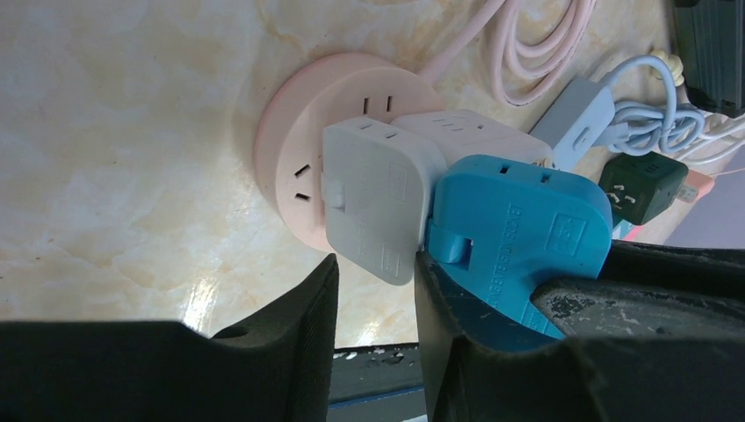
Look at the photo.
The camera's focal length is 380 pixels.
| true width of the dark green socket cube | 7.5 cm |
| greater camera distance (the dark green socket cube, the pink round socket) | the dark green socket cube |
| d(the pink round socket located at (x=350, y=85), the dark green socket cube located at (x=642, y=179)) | 34.7 cm |
